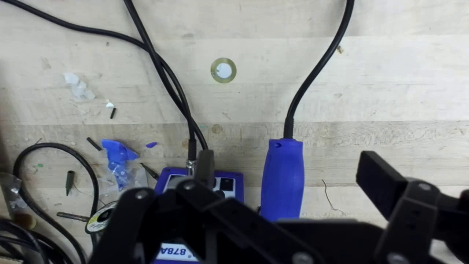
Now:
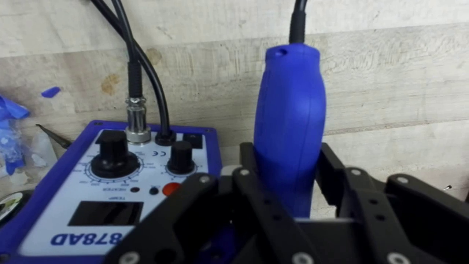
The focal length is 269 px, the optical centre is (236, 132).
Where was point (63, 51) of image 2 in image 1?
[163, 122]
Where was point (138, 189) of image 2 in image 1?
hidden
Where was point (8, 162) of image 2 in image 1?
[120, 184]
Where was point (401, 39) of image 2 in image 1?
[392, 128]
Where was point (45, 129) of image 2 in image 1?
[144, 165]
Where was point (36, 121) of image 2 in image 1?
[139, 160]
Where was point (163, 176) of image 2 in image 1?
hidden
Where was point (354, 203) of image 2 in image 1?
on the gripper
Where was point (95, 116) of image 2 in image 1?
[175, 160]
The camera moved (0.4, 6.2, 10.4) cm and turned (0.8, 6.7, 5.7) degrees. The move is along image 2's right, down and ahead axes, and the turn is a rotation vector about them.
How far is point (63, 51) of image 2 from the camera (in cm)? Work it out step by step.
Same point in image 1: (163, 122)
Lens distortion: small
Without the rotation = (163, 122) rotated by (-0.8, -6.7, -5.7) degrees = (128, 135)
Shift in y = 135 - 51 = 84 px
Pixels from centre = 135 - 132 = 3 px
Depth = (focal length * move down - pixels from centre * move ahead) / shift = (269 * 6.2 - 3 * 10.4) / 84 = (1667.8 - 31.2) / 84 = 1636.6 / 84 = 19.5 cm
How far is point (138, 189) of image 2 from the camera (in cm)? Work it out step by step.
Same point in image 1: hidden, so can't triangulate
Depth by eye: about 15.5 cm
